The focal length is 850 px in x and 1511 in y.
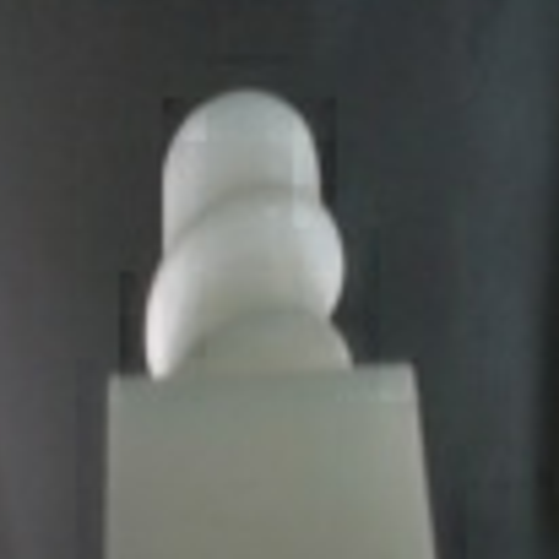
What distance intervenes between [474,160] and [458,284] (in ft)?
0.051

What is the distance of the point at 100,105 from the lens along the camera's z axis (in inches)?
6.61

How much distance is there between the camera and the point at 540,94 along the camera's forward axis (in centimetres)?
17.4

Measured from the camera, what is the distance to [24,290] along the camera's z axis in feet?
0.578

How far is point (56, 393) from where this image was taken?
182 mm

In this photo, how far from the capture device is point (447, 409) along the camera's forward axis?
19.0 cm

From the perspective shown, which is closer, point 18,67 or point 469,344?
point 18,67

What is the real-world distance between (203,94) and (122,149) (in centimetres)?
1.8

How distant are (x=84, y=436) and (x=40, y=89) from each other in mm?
45

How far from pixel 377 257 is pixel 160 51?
0.051m

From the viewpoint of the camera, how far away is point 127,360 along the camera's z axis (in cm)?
18.2

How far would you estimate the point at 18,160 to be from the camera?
0.170 m

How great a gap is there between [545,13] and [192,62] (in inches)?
2.66

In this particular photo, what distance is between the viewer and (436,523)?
0.197m

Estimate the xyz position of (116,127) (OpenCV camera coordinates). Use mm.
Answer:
(-32, -17, 169)

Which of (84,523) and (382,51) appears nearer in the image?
(382,51)

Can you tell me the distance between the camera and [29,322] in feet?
0.585

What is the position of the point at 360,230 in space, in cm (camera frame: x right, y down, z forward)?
(1.7, -0.6, 17.8)

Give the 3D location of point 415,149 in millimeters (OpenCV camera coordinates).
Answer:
(27, -15, 175)
